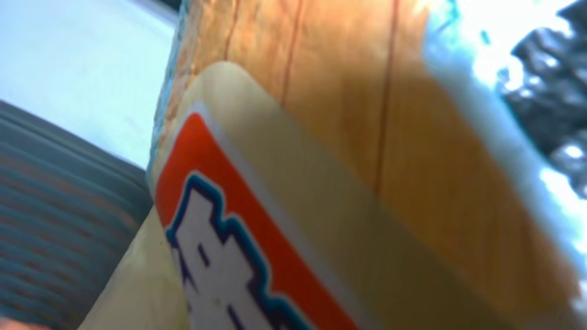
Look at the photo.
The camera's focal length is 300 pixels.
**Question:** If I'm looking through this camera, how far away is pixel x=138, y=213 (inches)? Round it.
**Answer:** About 12 in

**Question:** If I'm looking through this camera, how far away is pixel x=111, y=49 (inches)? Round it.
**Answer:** About 19 in

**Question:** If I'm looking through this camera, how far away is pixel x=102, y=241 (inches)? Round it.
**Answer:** About 13 in

